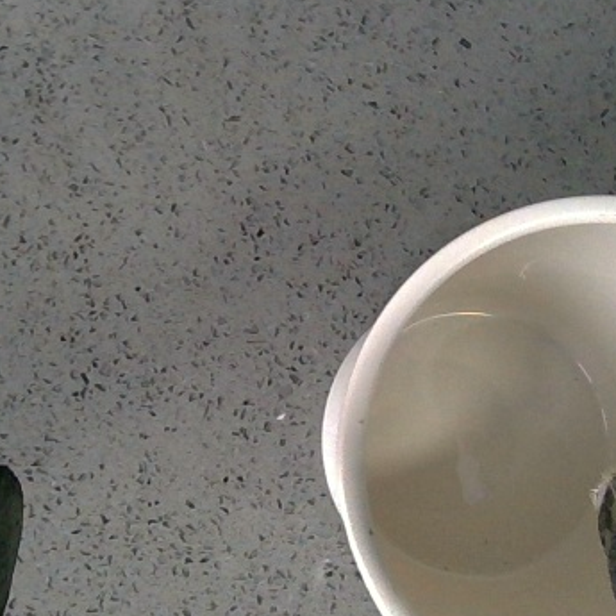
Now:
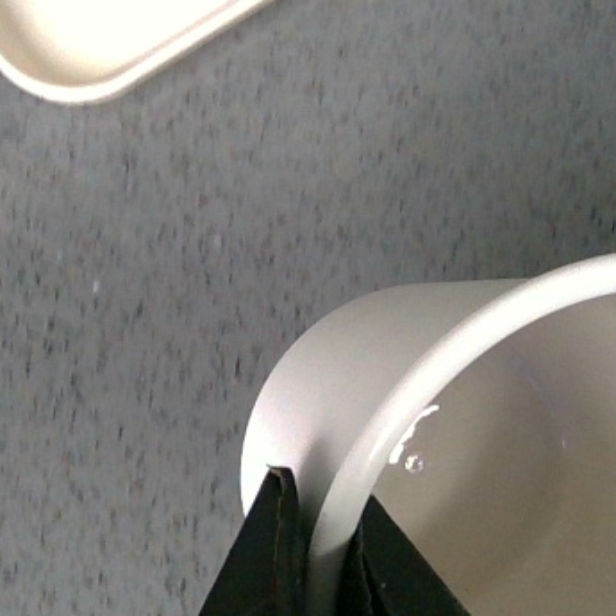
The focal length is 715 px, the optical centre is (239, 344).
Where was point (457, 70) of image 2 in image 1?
out of view
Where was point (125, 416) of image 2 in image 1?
[235, 46]
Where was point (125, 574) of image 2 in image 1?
[203, 203]
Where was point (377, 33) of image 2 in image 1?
out of view
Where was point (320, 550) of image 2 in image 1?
on the gripper
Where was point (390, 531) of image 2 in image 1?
on the gripper
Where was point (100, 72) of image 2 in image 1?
out of view
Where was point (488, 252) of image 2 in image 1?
out of view
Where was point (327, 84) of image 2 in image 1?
out of view
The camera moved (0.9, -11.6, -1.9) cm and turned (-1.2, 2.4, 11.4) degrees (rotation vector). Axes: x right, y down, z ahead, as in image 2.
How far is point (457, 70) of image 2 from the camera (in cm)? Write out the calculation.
Same point in image 1: out of view, so can't triangulate
Estimated depth ≈ 24.4 cm
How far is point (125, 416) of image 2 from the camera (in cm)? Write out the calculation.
Same point in image 1: (235, 46)
Lens distortion: small
With the camera's turn undone = (235, 46) rotated by (1.2, -2.4, -11.4) degrees = (144, 37)
Shift in y = 37 - 416 = -379 px
Pixels from centre = 37 - 344 = -307 px
Depth = (focal length · move down - pixels from centre · move ahead) / shift = (715 · (-11.6) - (-307) · (-1.9)) / (-379) = (-8294 - 583.3) / (-379) = -8877.3 / (-379) = 23.4 cm
